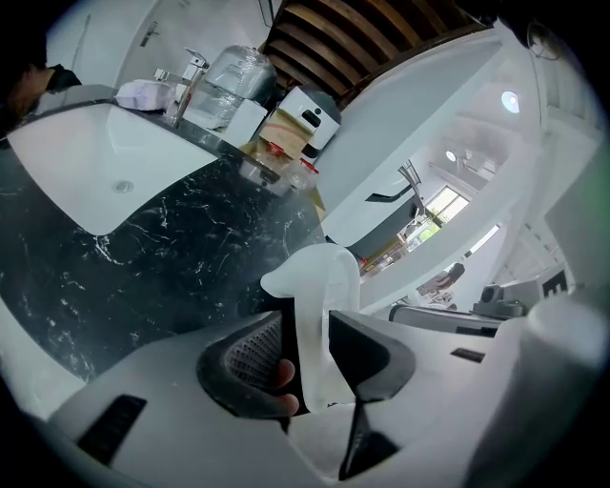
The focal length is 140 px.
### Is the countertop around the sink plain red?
No, it's black with white marbling.

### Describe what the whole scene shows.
A wide, fisheye view shows a gripper holding a white item near a dark marbled counter with a white basin. Containers and other items sit along the back of the counter, with wooden slats nearby. On the right, a mirror-like area shows more of a bright room with a window and lights.

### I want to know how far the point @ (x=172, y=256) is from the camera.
3.8 inches

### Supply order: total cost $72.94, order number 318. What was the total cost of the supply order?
$72.94

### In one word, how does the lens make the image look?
Distorted

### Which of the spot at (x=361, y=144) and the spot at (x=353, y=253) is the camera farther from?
The spot at (x=353, y=253)

